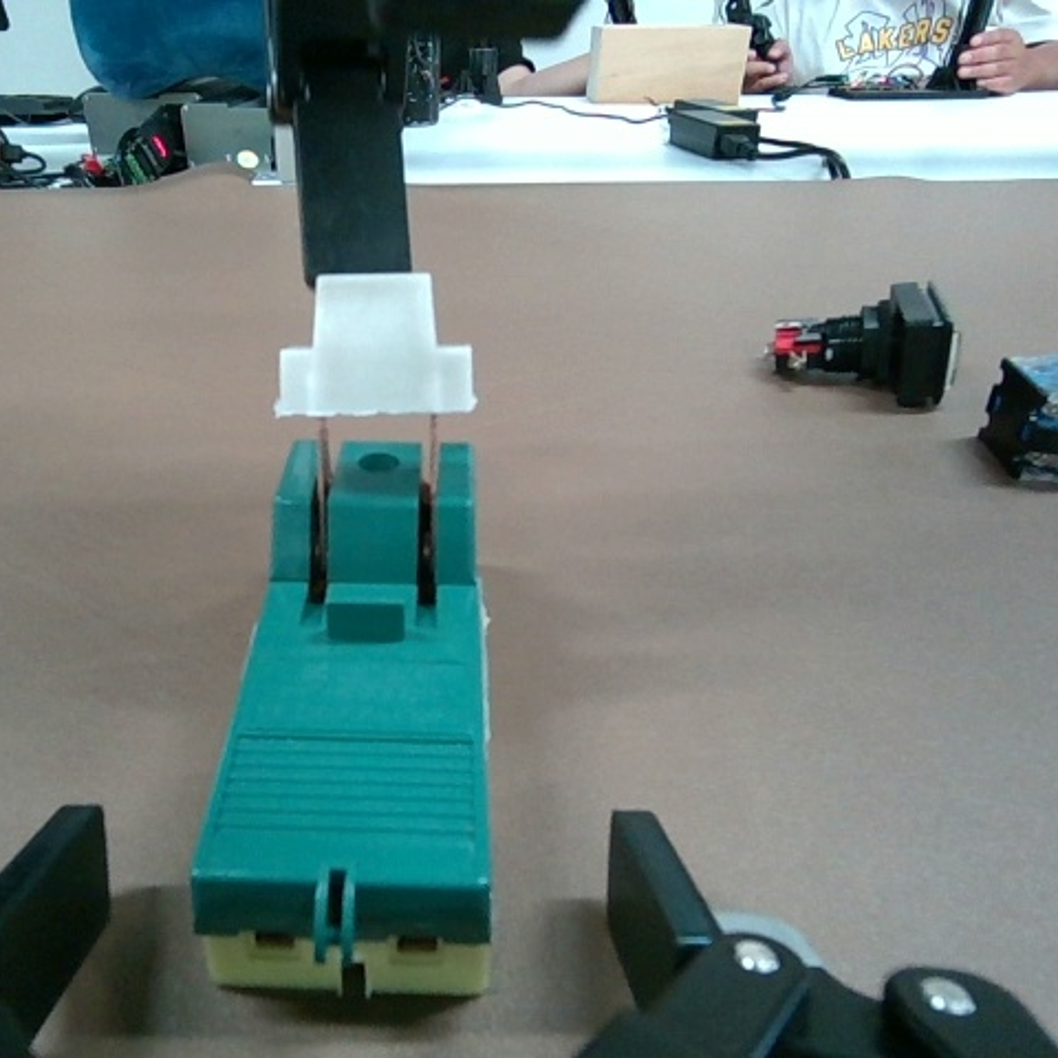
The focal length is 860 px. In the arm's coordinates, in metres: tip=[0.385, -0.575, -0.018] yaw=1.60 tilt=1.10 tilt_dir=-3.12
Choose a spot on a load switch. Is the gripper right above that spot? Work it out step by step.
Load switch: at (358, 761)
Going straight down, the gripper lands at: (356, 861)
Gap right in the picture ≈ 0.002 m
Gap up in the picture ≈ -0.008 m (as if seen from straight overhead; perspective puts the point's pixel above the landing spot)
Picture right, in the arm's axes = (cos(yaw), sin(yaw)) = (cos(1.60), sin(1.60)) = (-0.029, 1.000)
Picture up, in the arm's axes = (-sin(yaw), cos(yaw)) = (-1.000, -0.029)
Move = gap right × picture right + gap up × picture up = 0.002 × (-0.029, 1.000) + (-0.008) × (-1.000, -0.029) = (0.008, 0.002) m
New position = tip + move = (0.385, -0.575) + (0.008, 0.002) = (0.393, -0.573) m
Distance to move = √(0.008² + 0.002²) = 0.008 m
Lined up (within 0.02 m)? 0.008 < 0.02, so yes
